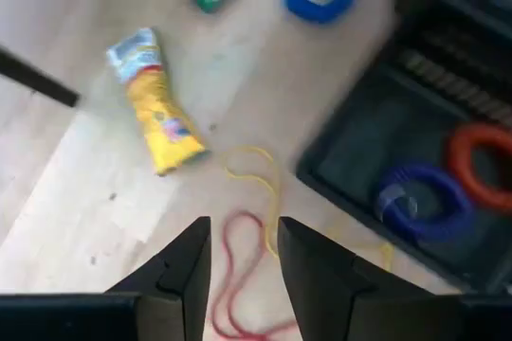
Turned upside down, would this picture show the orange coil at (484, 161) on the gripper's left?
Yes.
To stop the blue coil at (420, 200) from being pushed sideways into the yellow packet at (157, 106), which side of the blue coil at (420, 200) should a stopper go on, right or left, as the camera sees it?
Left.
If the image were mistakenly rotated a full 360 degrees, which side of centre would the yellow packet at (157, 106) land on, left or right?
Left.
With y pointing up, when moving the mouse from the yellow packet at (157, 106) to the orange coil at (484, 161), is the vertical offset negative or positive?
Negative.
